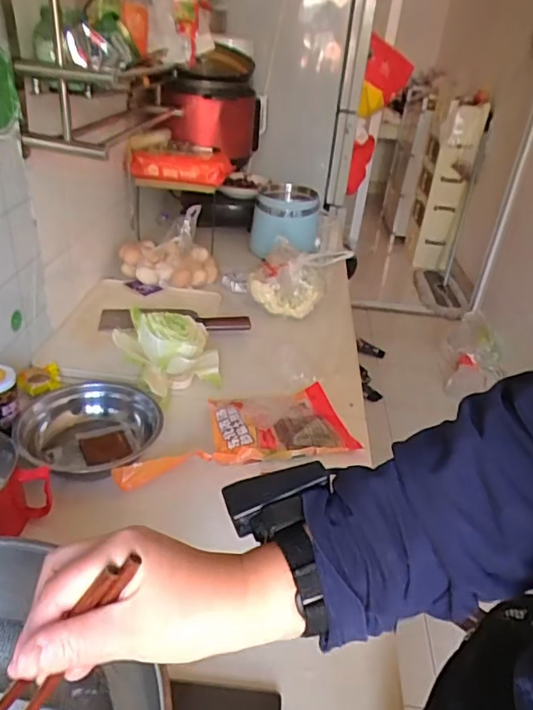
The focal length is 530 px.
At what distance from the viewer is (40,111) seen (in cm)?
78.3

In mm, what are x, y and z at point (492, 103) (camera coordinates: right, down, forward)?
(1063, -1180, 2502)

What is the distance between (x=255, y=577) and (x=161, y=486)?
431 mm

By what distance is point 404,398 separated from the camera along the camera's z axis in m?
2.161

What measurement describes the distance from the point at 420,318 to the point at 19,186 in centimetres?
204.3

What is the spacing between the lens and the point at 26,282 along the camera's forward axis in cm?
86.5

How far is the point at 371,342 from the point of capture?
7.592 feet

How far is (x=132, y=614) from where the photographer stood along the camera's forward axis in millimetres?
284

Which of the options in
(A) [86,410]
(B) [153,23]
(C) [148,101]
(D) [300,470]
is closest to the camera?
(D) [300,470]

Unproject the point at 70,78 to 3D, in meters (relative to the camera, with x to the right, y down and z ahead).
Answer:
(-0.275, -0.388, 0.747)

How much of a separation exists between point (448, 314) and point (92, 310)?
191.0 centimetres

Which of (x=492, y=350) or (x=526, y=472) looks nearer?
(x=526, y=472)

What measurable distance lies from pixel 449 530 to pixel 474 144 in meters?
2.715

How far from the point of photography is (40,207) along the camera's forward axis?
110.5 centimetres

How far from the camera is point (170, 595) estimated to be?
289 mm

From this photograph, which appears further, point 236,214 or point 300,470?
point 236,214

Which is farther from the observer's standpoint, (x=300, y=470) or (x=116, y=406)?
(x=116, y=406)

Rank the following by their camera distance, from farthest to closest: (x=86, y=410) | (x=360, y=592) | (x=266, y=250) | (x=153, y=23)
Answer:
(x=266, y=250) > (x=153, y=23) > (x=86, y=410) > (x=360, y=592)

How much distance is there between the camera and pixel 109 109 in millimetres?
1198

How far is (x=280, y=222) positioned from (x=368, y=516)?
45.63 inches

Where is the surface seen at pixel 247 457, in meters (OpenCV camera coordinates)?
(-0.027, 0.145, 0.752)

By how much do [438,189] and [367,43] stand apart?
108.2 cm

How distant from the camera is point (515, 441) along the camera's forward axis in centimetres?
30.7
